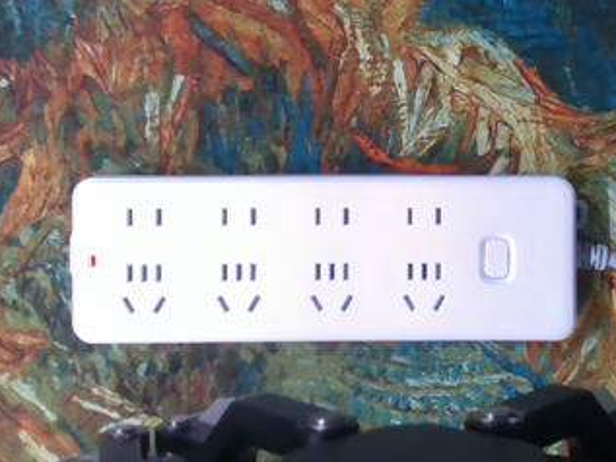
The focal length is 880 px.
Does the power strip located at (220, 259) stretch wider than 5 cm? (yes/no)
yes
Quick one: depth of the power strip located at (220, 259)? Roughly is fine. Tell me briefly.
40 cm from the camera.
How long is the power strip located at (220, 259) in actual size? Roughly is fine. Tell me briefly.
Maybe 23 cm.
